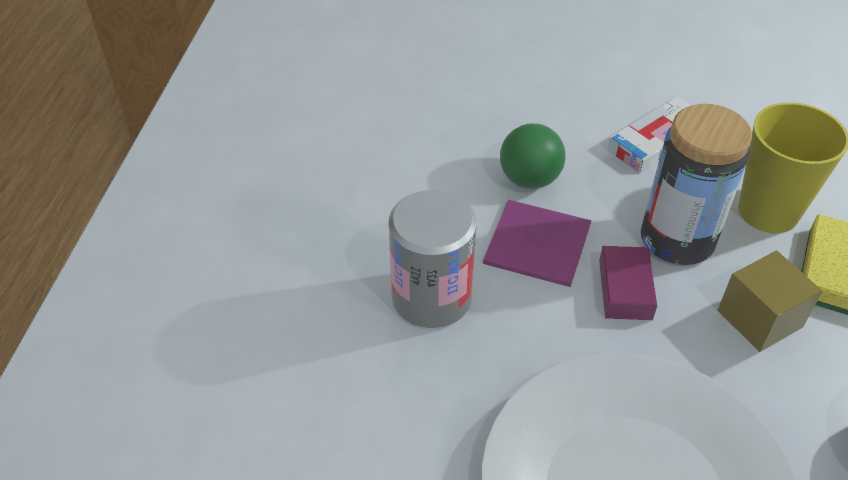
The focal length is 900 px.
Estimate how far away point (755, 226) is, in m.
0.890
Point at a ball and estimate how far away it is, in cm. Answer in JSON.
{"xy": [532, 156], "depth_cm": 88.1}
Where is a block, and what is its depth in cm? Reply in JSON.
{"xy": [627, 283], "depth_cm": 81.5}
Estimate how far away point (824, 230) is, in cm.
85.7
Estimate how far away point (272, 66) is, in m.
1.067
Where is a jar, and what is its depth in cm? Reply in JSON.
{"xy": [695, 183], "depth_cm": 77.6}
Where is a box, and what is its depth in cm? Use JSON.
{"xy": [645, 136], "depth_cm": 95.3}
